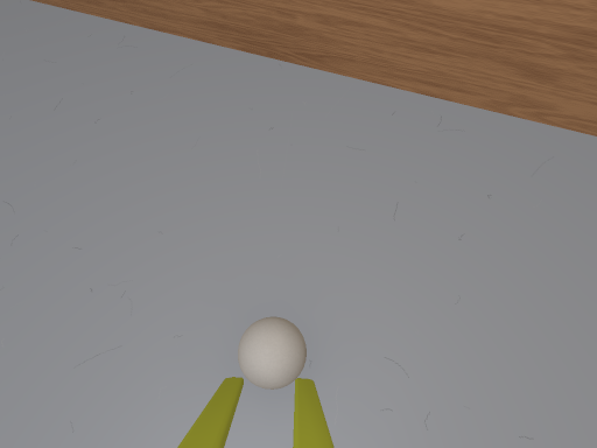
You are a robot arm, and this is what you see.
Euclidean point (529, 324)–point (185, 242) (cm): 16.5
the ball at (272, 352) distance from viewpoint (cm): 14.1
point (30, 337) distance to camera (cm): 17.9
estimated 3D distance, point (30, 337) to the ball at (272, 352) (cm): 12.3
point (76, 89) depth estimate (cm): 24.8
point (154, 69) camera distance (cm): 25.0
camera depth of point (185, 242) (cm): 19.4
